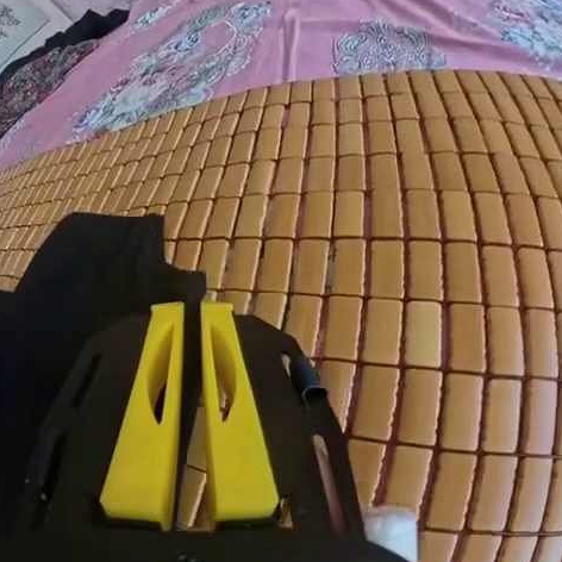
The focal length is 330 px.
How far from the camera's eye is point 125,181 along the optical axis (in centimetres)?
29.3

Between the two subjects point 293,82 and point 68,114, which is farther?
point 68,114

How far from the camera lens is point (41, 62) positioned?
56.2 cm

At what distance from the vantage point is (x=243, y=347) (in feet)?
0.303

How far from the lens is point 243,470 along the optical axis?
0.061 m

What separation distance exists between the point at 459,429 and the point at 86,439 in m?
0.154

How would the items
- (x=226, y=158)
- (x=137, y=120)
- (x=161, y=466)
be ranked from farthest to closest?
(x=137, y=120) > (x=226, y=158) > (x=161, y=466)

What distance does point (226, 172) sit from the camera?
0.253 meters

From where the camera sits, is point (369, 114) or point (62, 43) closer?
point (369, 114)

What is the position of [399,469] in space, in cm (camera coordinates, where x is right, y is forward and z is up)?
(5.9, 13.7, -8.3)

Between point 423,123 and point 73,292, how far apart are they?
0.968ft

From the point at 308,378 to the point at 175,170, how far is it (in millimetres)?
248

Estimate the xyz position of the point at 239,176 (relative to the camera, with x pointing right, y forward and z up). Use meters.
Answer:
(-0.029, 0.247, 0.079)

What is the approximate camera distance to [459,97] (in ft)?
0.772

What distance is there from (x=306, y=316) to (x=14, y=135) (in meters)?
0.748

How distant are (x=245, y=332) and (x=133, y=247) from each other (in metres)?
0.169

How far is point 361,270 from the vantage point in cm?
18.9

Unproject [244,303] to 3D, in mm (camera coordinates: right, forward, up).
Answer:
(-21, 198, -13)

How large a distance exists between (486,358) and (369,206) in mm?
109

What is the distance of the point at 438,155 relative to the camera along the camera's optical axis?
213 millimetres

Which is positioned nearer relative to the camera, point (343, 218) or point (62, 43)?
point (343, 218)

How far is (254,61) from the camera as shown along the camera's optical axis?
0.338 meters

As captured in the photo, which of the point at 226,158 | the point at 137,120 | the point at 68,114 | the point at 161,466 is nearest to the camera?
the point at 161,466
